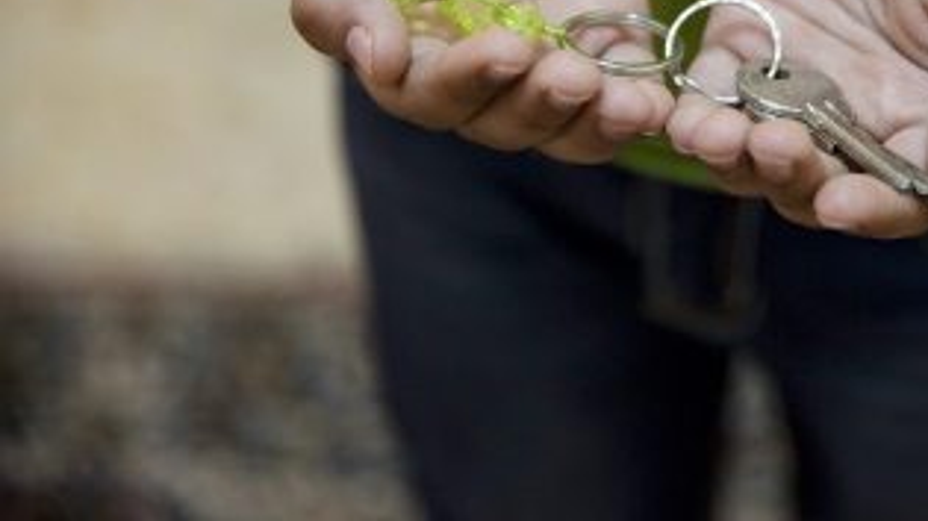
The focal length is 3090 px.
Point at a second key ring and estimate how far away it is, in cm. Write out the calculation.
Location: (623, 25)
Edges: (561, 25), (682, 63)
Span in pixels = √((682 - 561)² + (63 - 25)²) = 127 px
Physical span ≈ 2.9 cm
Depth = focal length · physical span / span in pixels = 3090 · 2.9 / 127 = 70.6 cm
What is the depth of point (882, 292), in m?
0.81
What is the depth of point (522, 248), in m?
0.84
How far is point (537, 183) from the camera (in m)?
0.82
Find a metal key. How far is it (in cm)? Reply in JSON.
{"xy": [832, 125], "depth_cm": 68.4}
